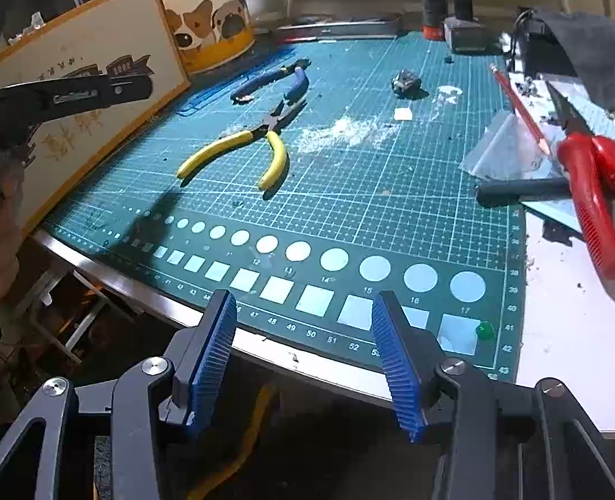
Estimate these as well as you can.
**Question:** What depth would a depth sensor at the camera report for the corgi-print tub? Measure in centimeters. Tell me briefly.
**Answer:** The range from the camera to the corgi-print tub is 36.0 cm.

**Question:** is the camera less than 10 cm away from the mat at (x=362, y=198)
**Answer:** no

